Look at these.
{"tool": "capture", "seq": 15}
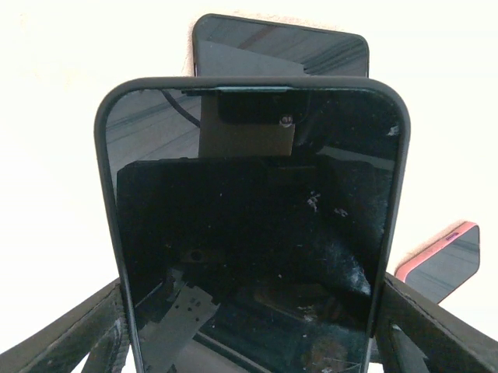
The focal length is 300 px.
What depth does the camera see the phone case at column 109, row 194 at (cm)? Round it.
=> 8 cm.
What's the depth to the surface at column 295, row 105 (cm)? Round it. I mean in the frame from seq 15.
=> 7 cm.
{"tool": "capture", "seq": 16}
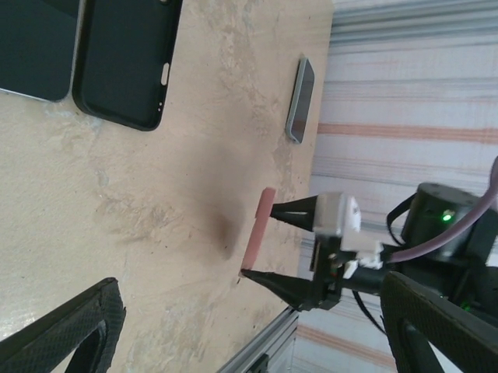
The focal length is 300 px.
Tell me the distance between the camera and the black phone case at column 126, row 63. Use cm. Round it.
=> 22 cm.
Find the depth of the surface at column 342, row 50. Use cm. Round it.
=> 76 cm.
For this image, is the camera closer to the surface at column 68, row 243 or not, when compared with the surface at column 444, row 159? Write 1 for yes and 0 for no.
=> 1
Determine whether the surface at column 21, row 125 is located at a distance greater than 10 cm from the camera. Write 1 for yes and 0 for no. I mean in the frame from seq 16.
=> 1
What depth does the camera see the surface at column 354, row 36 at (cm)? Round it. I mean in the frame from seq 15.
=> 25 cm.
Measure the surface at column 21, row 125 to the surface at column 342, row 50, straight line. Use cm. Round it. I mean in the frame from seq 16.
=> 76 cm.
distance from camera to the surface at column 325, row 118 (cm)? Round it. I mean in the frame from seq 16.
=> 77 cm.
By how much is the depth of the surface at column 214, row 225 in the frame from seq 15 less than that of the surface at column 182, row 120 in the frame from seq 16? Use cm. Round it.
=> 21 cm.
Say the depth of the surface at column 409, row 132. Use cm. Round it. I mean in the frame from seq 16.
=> 69 cm.
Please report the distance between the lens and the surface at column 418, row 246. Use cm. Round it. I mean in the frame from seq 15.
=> 34 cm.
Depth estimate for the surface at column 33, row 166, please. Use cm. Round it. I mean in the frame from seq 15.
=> 17 cm.
